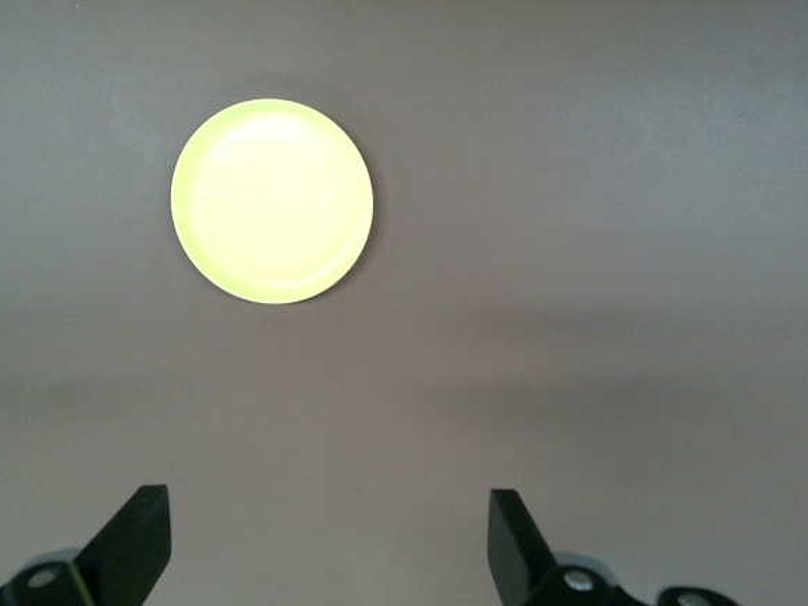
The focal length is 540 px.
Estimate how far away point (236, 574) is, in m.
0.584
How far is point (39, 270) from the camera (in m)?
0.525
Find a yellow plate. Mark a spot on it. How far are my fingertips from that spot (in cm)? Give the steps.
Where the fingertips would meet: pixel (335, 502), depth ~ 16.4 cm
Yellow plate: pixel (272, 198), depth ~ 50.8 cm
Forward = object depth - fingertip depth = 50.8 - 16.4 = 34.4 cm
Right of the fingertips ~ -8.1 cm
Down from the fingertips ~ -16.0 cm
Straight-line distance = sqrt(forward**2 + right**2 + down**2) = sqrt(34.4**2 + (-8.1)**2 + (-16.0)**2) = 38.8 cm
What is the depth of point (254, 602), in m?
0.590
